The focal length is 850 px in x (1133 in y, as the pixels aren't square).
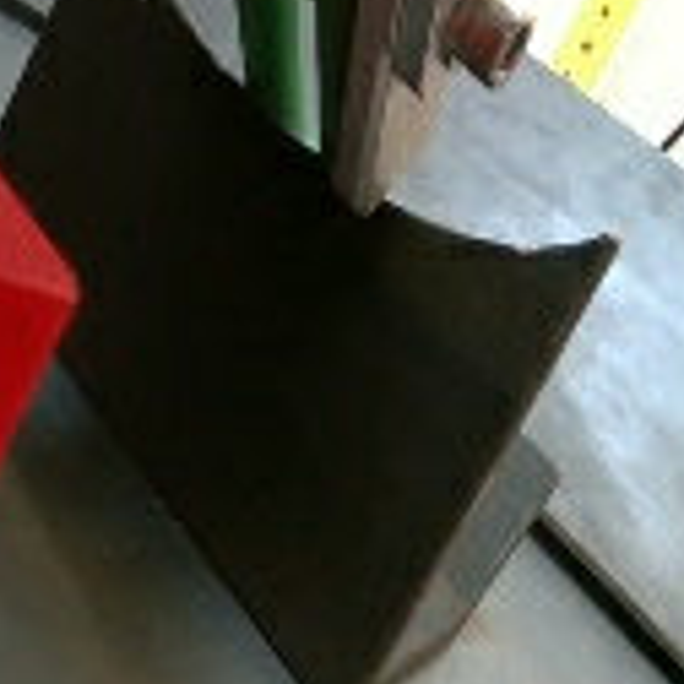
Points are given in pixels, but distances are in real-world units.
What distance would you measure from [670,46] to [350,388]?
58.2 centimetres

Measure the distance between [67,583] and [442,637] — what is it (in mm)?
96

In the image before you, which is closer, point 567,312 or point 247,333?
point 567,312

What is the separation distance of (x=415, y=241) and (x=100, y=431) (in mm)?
67

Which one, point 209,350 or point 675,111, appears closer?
point 209,350

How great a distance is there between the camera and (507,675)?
225mm

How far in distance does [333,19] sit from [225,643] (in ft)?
0.253

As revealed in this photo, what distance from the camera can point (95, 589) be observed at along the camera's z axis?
126 mm

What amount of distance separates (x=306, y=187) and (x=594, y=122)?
0.366 m

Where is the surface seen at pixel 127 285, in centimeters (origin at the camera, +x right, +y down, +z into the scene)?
(-4.4, -0.9, 16.9)

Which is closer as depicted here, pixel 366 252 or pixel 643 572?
pixel 366 252

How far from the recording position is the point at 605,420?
386 mm

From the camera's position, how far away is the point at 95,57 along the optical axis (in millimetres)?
176

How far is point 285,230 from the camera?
0.157m

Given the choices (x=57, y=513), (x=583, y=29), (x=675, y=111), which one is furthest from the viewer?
(x=675, y=111)

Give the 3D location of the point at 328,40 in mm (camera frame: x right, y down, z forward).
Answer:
(-2, -35, 131)

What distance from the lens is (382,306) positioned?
5.88 inches

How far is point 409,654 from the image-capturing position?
0.552 feet

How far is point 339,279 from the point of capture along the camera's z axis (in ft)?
0.501

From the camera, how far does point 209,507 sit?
160 millimetres

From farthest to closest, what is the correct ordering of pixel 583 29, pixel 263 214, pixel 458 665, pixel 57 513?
pixel 583 29, pixel 458 665, pixel 263 214, pixel 57 513

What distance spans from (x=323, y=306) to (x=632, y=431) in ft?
0.870

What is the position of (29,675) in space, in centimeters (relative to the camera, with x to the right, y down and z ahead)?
(-3.8, 3.1, 10.3)
